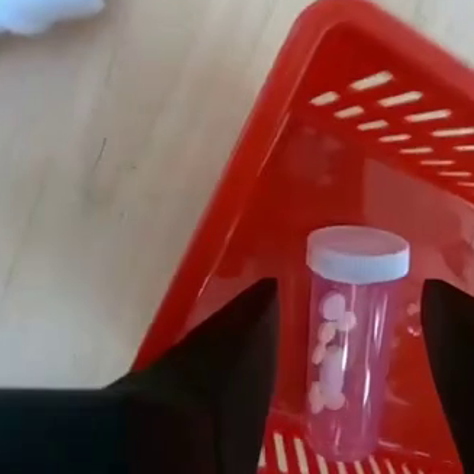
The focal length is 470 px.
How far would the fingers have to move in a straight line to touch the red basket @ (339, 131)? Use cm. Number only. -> 5.6
